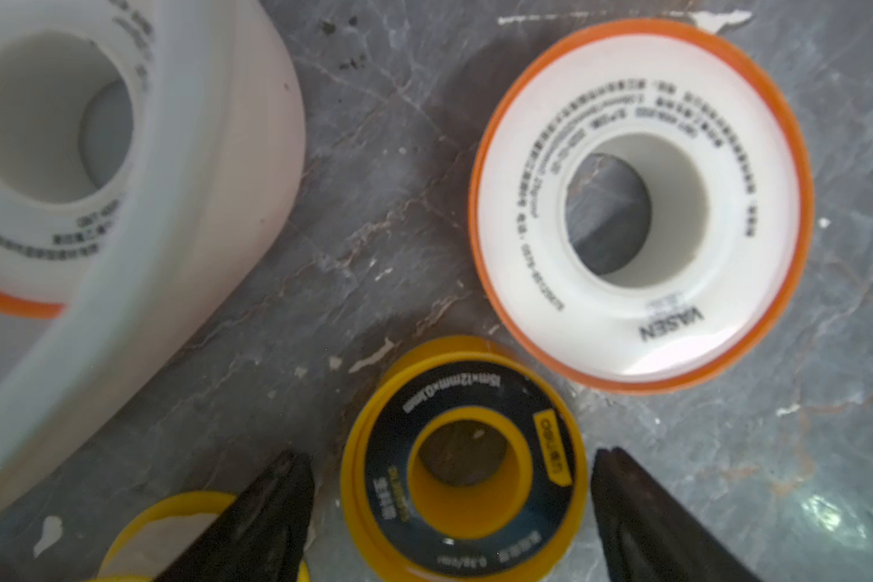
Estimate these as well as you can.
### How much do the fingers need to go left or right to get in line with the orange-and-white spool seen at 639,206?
5.0 centimeters right

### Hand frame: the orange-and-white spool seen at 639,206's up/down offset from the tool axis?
4.9 centimeters up

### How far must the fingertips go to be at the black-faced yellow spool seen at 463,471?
1.5 centimeters

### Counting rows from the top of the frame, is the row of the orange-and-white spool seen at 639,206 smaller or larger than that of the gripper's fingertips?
smaller

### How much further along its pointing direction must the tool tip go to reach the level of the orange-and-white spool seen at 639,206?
3.6 centimeters

